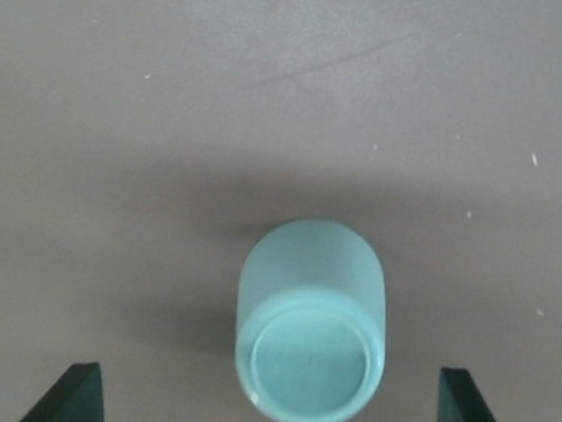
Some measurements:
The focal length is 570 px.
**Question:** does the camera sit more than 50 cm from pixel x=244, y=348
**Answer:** Nope

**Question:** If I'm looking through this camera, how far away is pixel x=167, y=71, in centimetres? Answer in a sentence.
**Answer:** Relative to the camera, pixel x=167, y=71 sits at a depth of 28.2 cm.

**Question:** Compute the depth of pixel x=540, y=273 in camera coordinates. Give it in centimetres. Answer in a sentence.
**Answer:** Pixel x=540, y=273 has a depth from the camera of 28.8 cm.

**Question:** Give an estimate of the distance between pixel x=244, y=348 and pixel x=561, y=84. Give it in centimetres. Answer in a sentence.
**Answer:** Pixel x=244, y=348 and pixel x=561, y=84 sit about 19.7 cm from each other.

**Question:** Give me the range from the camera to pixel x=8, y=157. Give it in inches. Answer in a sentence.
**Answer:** The distance from the camera to pixel x=8, y=157 is 11.6 in.

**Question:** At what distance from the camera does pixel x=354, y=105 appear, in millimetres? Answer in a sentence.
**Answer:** Pixel x=354, y=105 has a depth from the camera of 279 mm.

